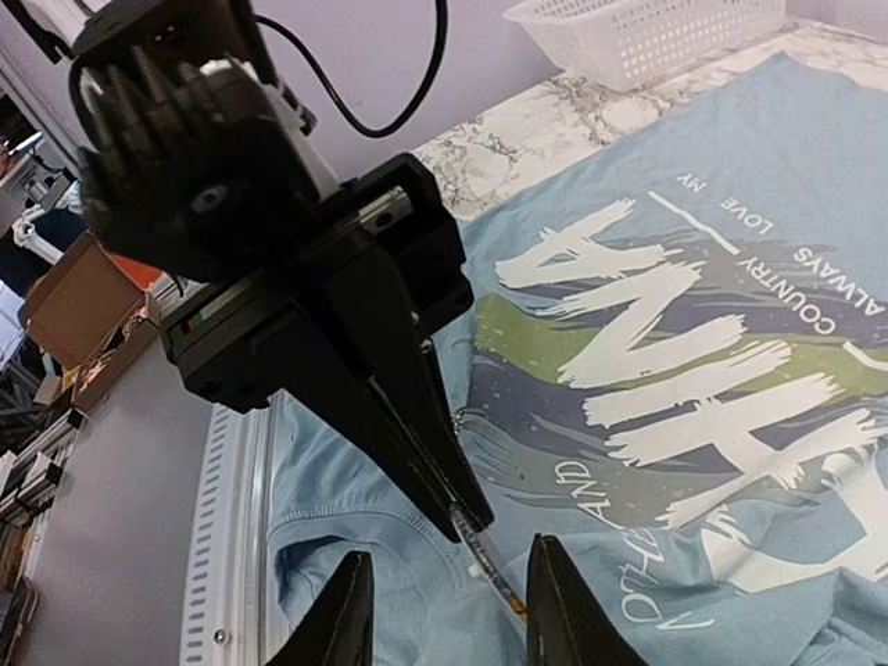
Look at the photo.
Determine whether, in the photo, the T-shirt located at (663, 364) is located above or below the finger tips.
above
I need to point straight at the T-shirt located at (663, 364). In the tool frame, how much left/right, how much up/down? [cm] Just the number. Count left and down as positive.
-12.1, 3.0
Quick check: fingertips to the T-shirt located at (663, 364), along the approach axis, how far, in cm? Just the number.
13.8
